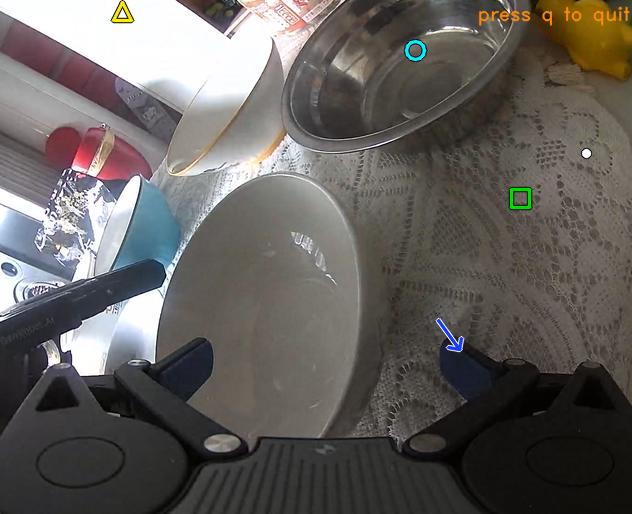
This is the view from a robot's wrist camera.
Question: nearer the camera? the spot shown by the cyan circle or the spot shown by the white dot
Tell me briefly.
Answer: the spot shown by the white dot

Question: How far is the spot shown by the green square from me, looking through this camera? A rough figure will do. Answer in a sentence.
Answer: The camera is 0.15 m from the spot shown by the green square.

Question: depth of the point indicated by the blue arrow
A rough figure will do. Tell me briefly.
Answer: About 0.11 m from the camera.

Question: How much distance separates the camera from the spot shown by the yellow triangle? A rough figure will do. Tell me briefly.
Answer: Looks like 1.07 m.

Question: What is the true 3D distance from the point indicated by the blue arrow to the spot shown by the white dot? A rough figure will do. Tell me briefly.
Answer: Roughly 0.11 m.

